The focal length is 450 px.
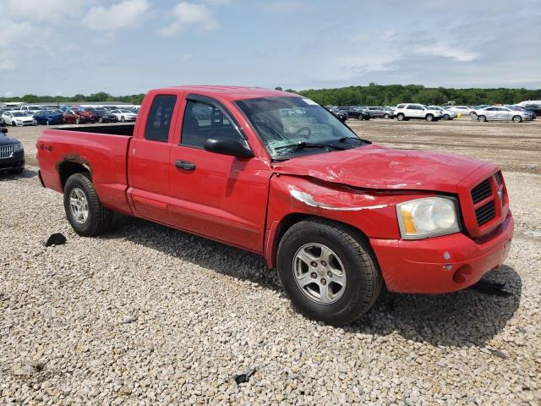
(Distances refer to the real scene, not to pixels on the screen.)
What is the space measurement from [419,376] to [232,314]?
1.56 meters

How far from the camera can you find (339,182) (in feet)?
10.7

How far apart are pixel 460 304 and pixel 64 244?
178 inches

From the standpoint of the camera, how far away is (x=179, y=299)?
4.06 meters

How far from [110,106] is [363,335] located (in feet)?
191

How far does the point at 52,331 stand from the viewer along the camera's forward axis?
3535 mm

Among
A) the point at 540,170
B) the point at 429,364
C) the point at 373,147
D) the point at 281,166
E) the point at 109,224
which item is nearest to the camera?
the point at 429,364

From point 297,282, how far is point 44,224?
449 cm

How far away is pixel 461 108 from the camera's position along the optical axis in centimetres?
5822

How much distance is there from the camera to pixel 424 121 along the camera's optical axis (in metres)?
44.1

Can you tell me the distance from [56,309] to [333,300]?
7.80 ft

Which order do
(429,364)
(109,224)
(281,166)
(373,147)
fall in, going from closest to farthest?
(429,364), (281,166), (373,147), (109,224)

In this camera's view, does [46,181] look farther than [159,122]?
Yes

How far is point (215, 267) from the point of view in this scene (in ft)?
15.6

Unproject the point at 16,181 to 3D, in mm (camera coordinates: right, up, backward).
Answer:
(-5822, 494, -10305)

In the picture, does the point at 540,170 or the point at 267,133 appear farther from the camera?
the point at 540,170

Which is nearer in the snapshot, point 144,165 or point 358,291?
point 358,291

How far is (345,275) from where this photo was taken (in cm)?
329

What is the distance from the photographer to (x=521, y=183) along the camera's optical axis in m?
9.67

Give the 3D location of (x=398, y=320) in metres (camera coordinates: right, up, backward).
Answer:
(1.03, -0.95, -3.63)

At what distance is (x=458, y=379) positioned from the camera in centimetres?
290

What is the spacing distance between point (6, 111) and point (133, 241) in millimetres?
45886

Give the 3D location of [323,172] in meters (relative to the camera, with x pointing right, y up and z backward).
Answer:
(0.40, 0.23, -3.37)
